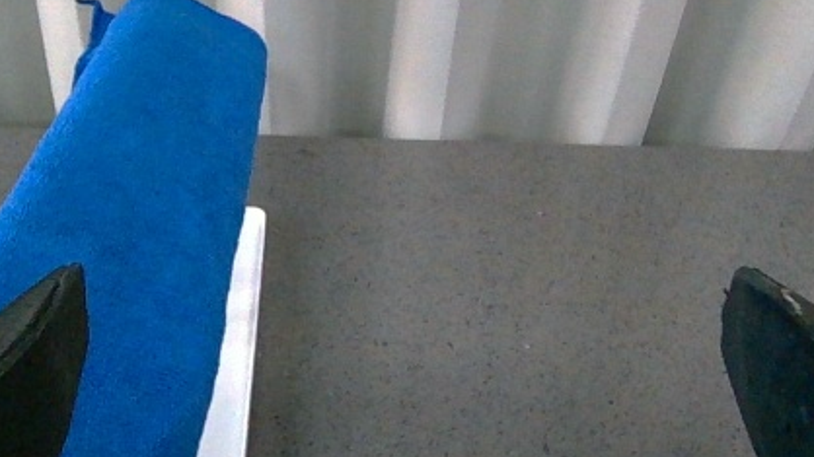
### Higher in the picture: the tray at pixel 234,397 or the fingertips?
the fingertips

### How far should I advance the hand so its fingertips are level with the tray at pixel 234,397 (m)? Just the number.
0.226

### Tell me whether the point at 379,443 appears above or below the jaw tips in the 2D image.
below

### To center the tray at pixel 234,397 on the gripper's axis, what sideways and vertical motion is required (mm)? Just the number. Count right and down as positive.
-60, 275

